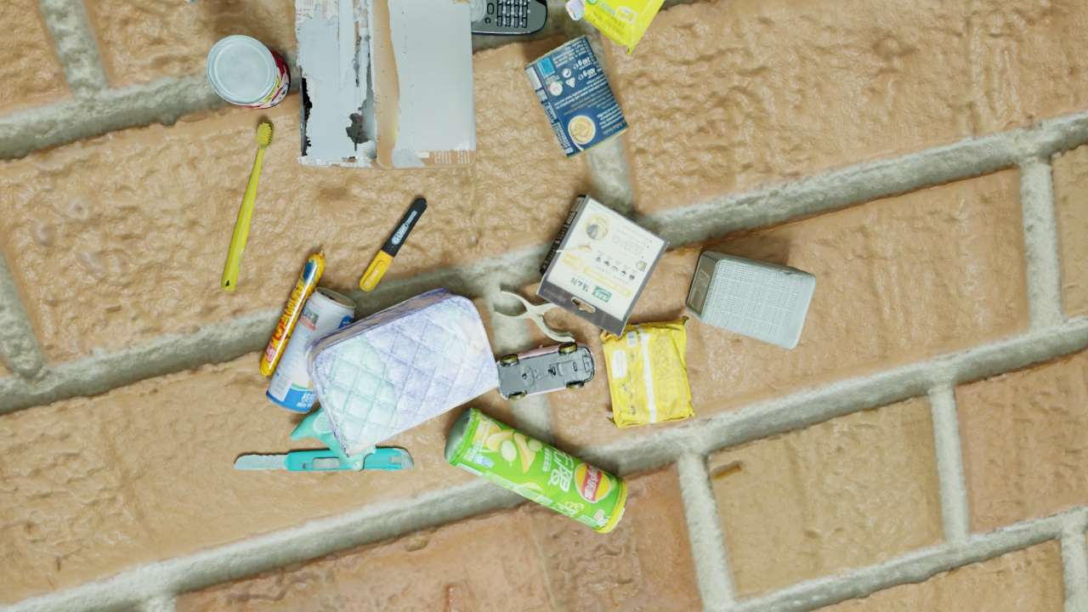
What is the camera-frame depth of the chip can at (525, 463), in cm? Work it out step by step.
Edge pixels: (451, 430), (623, 513)
Actual span across the line of sight ≈ 22.8 cm
Span in pixels = √((623 - 451)² + (513 - 430)²) = 191 px
Focal length ≈ 780 px
Depth = focal length × actual span / span in pixels = 780 × 22.8 / 191 = 93.1 cm
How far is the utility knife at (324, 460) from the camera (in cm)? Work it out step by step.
Edge pixels: (234, 461), (412, 458)
Actual span across the line of sight ≈ 21.0 cm
Span in pixels = √((412 - 234)² + (461 - 458)²) = 178 px
Depth = focal length × actual span / span in pixels = 780 × 21.0 / 178 = 92.0 cm
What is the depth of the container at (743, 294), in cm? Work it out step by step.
Edge pixels: (692, 279), (806, 314)
Actual span across the line of sight ≈ 14.0 cm
Span in pixels = √((806 - 692)² + (314 - 279)²) = 119 px
Depth = focal length × actual span / span in pixels = 780 × 14.0 / 119 = 91.8 cm
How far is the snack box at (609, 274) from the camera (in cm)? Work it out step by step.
Edge pixels: (627, 217), (575, 315)
Actual span across the line of sight ≈ 12.7 cm
Span in pixels = √((627 - 575)² + (315 - 217)²) = 111 px
Depth = focal length × actual span / span in pixels = 780 × 12.7 / 111 = 89.2 cm
